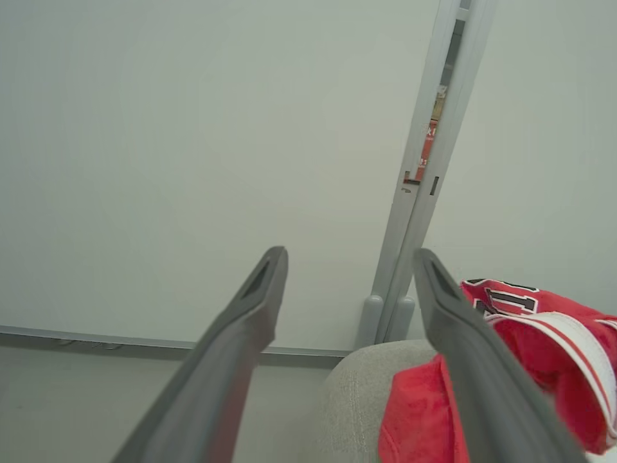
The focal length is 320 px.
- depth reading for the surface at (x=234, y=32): 47.1 cm.
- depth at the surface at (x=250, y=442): 57.0 cm.
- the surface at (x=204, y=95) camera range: 50.5 cm.
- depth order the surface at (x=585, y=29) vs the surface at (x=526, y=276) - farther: The surface at (x=526, y=276).
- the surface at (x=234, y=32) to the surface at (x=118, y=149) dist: 25.8 cm.
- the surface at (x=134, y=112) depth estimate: 51.6 cm.
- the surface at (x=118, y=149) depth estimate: 53.8 cm.
